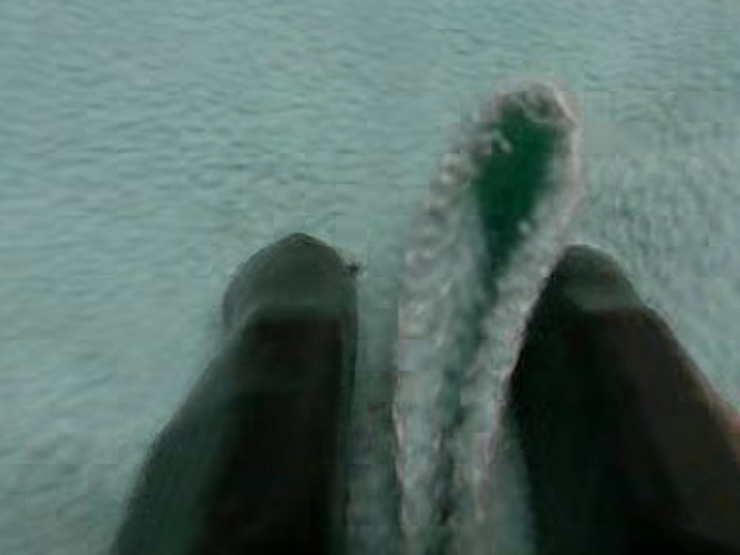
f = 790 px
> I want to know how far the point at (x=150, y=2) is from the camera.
Roughly 11.1 cm
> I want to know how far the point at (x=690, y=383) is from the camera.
Roughly 6.8 cm
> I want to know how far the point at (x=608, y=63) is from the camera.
Roughly 12.0 cm
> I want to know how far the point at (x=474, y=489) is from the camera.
Roughly 8.0 cm
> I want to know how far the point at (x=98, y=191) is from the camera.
Roughly 10.2 cm
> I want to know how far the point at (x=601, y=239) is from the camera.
Roughly 10.3 cm
